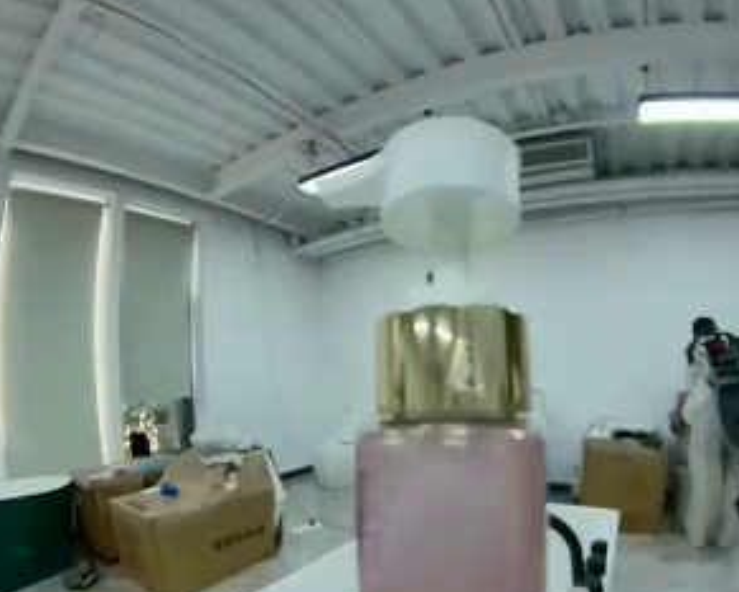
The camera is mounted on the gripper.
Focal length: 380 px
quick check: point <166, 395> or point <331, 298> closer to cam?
point <166, 395>
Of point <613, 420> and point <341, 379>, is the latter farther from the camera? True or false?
true
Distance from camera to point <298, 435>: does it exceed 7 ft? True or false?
true
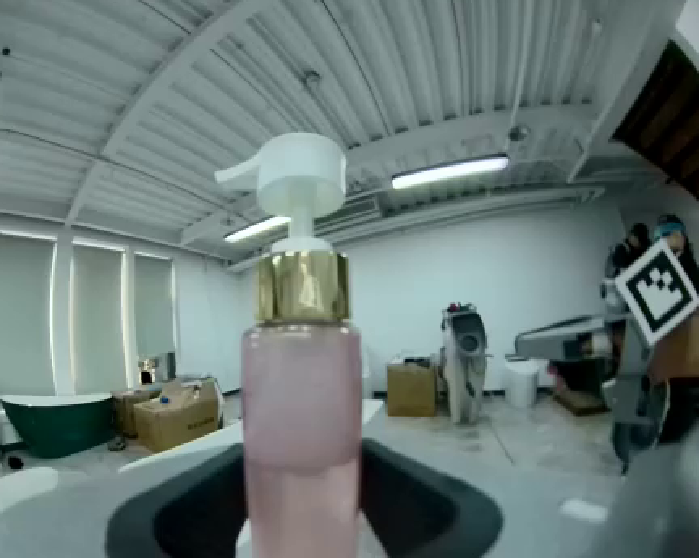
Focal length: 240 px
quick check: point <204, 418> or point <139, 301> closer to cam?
point <204, 418>
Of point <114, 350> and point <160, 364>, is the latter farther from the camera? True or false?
true
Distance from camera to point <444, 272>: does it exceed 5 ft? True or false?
true
